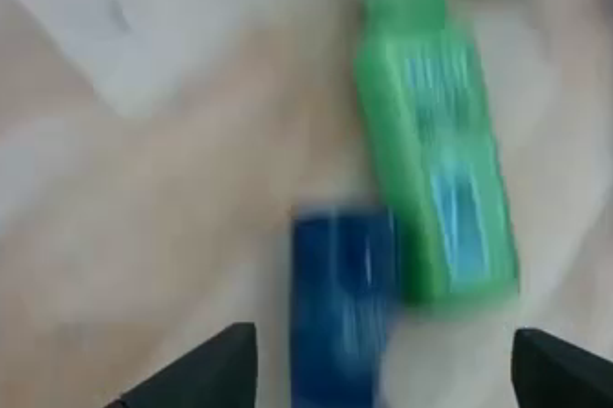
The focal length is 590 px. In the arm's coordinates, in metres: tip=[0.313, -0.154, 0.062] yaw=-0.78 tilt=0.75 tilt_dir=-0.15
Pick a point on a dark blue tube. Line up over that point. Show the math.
Dark blue tube: pixel (341, 304)
Where the gripper would land: (290, 338)
Error right in the picture ≈ 0.009 m
Error up in the picture ≈ 0.008 m
Picture right, in the arm's axes = (cos(yaw), sin(yaw)) = (cos(-0.78), sin(-0.78)) = (0.711, -0.703)
Picture up, in the arm's axes = (-sin(yaw), cos(yaw)) = (0.703, 0.711)
Move = error right × picture right + error up × picture up = 0.009 × (0.711, -0.703) + 0.008 × (0.703, 0.711) = (0.012, -0.001) m
New position = tip + move = (0.313, -0.154) + (0.012, -0.001) = (0.325, -0.155) m
Length of the move = √(0.012² + (-0.001)²) = 0.012 m
Lined up already (within 0.02 m)? 0.012 < 0.02, so yes
